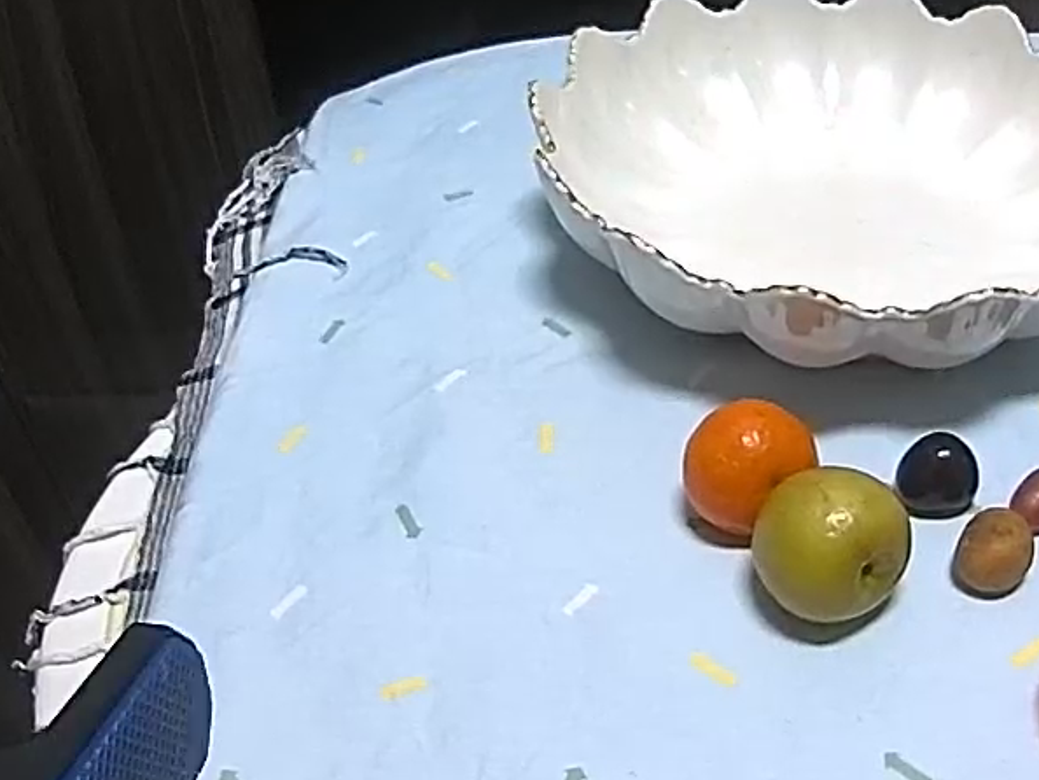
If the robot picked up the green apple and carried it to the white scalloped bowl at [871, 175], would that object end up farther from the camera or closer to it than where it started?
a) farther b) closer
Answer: a) farther
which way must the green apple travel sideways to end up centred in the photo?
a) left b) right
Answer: a) left
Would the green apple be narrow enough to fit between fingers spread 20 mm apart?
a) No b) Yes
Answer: a) No
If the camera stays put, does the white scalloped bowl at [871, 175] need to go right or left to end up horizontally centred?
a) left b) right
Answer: a) left
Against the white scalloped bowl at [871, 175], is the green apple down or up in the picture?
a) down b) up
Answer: a) down
